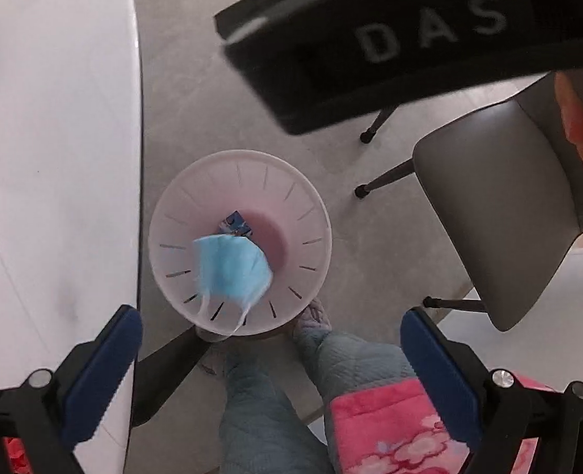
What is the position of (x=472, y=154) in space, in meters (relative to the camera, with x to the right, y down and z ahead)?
(0.357, -0.159, 0.541)

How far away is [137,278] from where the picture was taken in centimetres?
19.8

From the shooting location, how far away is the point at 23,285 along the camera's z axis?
186 millimetres

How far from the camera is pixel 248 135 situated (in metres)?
0.957

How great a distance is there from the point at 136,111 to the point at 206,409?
40.31 inches

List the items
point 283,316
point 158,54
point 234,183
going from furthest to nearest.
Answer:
point 158,54, point 234,183, point 283,316

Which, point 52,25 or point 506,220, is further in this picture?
point 506,220

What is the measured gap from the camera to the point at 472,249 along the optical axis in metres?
0.525

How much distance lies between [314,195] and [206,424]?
93.5cm

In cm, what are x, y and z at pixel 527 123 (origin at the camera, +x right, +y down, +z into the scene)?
(56.7, -26.1, 57.1)

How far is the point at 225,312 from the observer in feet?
1.577

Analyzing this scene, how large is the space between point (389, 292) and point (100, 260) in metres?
0.944

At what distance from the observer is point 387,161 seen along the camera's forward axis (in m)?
1.020

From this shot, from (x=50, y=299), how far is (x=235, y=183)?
37.1 cm

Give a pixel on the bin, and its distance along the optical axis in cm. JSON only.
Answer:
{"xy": [312, 218], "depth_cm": 47.9}

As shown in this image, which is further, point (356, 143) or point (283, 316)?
point (356, 143)

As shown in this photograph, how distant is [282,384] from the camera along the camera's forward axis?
0.963m

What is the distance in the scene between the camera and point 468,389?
67 mm

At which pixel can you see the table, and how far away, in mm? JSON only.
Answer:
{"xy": [78, 93], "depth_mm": 195}
